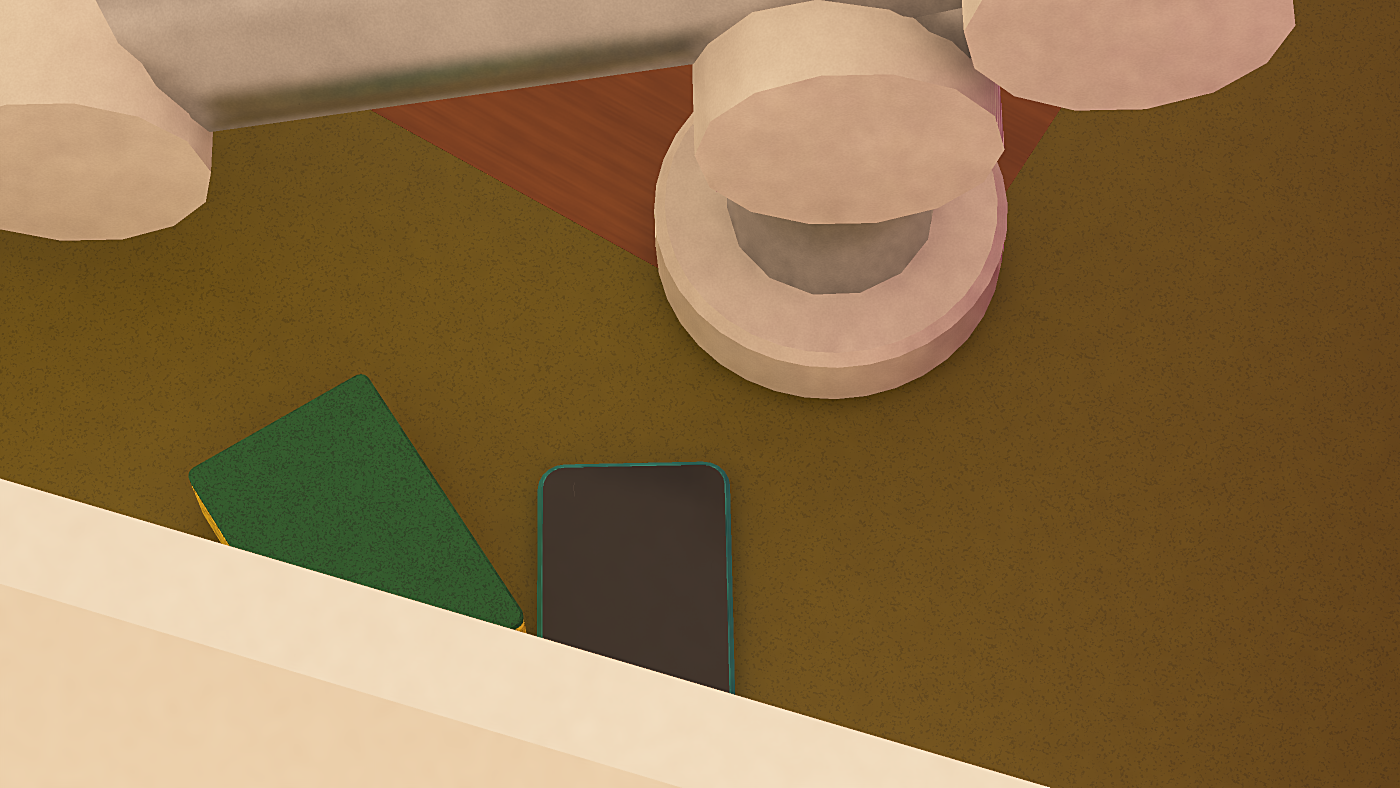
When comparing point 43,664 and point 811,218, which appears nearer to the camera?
point 43,664

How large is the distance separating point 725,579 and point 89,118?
0.275 metres

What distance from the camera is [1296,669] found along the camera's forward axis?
1.103m

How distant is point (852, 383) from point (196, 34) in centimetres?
26.9

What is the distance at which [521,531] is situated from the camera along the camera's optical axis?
1128 millimetres

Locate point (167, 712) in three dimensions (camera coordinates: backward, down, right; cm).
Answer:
(-63.3, 6.5, -10.8)

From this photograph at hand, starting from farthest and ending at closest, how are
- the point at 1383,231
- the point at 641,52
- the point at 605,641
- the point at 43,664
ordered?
the point at 1383,231, the point at 605,641, the point at 641,52, the point at 43,664

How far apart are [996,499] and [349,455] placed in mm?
234

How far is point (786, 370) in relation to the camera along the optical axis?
3.698 ft

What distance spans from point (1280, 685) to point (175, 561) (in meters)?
0.599

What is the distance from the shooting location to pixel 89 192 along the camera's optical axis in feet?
3.570

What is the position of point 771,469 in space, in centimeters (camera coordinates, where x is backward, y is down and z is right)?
(-113.7, 2.8, 2.6)

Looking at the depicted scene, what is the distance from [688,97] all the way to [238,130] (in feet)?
0.571

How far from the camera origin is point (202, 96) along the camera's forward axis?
1053 mm

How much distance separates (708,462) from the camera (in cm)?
113.1

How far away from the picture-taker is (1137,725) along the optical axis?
3.591ft

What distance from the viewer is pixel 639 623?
43.44 inches

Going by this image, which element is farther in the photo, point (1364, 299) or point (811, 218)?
point (1364, 299)

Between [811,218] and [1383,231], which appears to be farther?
[1383,231]

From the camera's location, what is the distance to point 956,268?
1131 millimetres

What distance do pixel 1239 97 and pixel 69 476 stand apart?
46.7 centimetres

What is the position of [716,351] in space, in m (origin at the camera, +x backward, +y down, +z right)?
(-1.144, -0.016, 0.006)

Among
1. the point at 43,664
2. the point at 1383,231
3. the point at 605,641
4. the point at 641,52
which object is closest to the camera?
the point at 43,664
